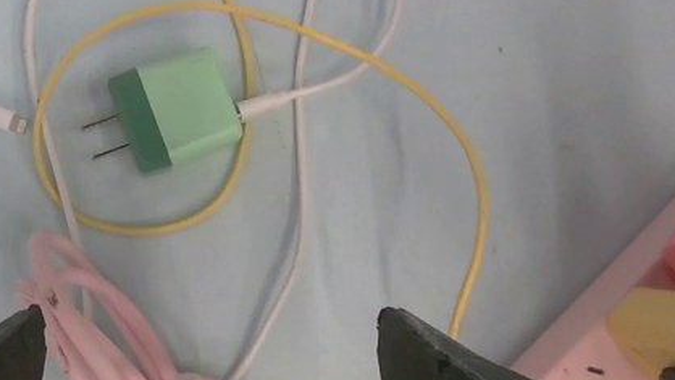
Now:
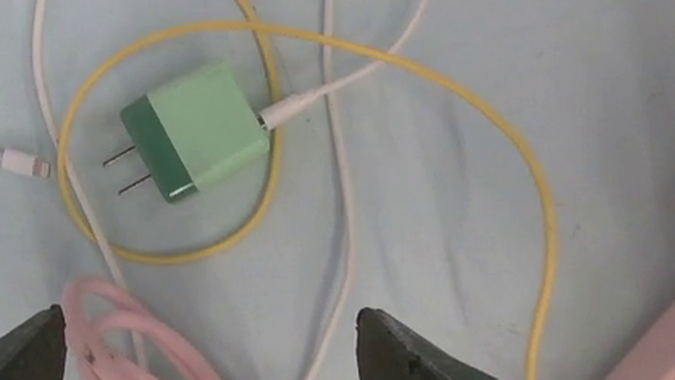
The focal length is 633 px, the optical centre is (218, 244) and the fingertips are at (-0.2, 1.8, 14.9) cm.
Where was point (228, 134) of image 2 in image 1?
[206, 116]
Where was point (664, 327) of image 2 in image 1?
[553, 339]
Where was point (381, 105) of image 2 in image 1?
[340, 119]
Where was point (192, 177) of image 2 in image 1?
[169, 150]
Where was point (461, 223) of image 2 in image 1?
[395, 232]
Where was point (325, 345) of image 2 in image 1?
[265, 331]
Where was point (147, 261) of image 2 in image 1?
[106, 229]
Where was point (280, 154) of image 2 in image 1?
[246, 147]
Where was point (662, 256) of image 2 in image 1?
[557, 281]
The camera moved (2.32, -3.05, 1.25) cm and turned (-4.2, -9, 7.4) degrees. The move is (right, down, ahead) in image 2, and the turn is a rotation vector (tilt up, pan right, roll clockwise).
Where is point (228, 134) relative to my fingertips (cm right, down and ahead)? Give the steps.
Match in image 1: (206, 116)
Lens distortion: small
With the camera's turn undone = (206, 116) rotated by (4.2, 9, -7.4) degrees = (286, 62)
Disparity in y = 62 - 134 = -72 px
Pixels from centre = 62 - 244 = -182 px
Depth = (focal length × move down - pixels from centre × move ahead) / disparity = (633 × (-3.05) - (-182) × 1.25) / (-72) = (-1930.65 - (-227.5)) / (-72) = -1703.15 / (-72) = 23.7 cm
Right of the camera = (x - centre x) × depth / focal length = (228 - 218) × 23.7 / 633 = 0.4 cm
Down from the camera = (y - centre y) × depth / focal length = (134 - 244) × 23.7 / 633 = -4.1 cm
Offset = (right, down, depth) - fingertips = (0.4, -4.1, 23.7) - (-0.2, 1.8, 14.9) = (0.6, -5.9, 8.8) cm
Between the fingers? no
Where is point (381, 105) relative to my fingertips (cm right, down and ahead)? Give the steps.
Match in image 1: (340, 119)
Lens distortion: small
With the camera's turn undone = (340, 119) rotated by (4.2, 9, -7.4) degrees = (429, 41)
Disparity in y = 41 - 105 = -64 px
Pixels from centre = 41 - 244 = -203 px
Depth = (focal length × move down - pixels from centre × move ahead) / disparity = (633 × (-3.05) - (-203) × 1.25) / (-64) = (-1930.65 - (-253.75)) / (-64) = -1676.9 / (-64) = 26.2 cm
Right of the camera = (x - centre x) × depth / focal length = (381 - 218) × 26.2 / 633 = 6.7 cm
Down from the camera = (y - centre y) × depth / focal length = (105 - 244) × 26.2 / 633 = -5.8 cm
Offset = (right, down, depth) - fingertips = (6.7, -5.8, 26.2) - (-0.2, 1.8, 14.9) = (6.9, -7.6, 11.3) cm
Between the fingers? no
